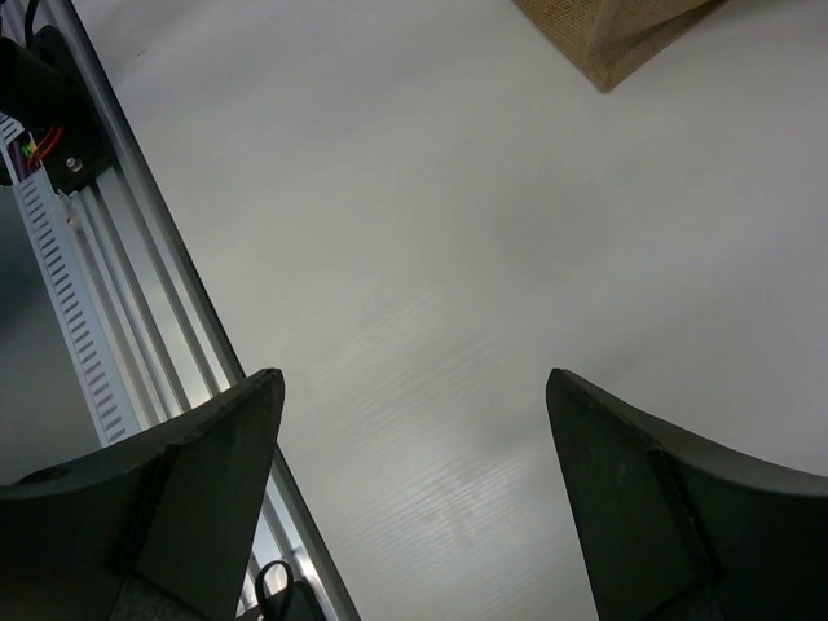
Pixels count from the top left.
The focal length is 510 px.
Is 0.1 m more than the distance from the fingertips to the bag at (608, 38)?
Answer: no
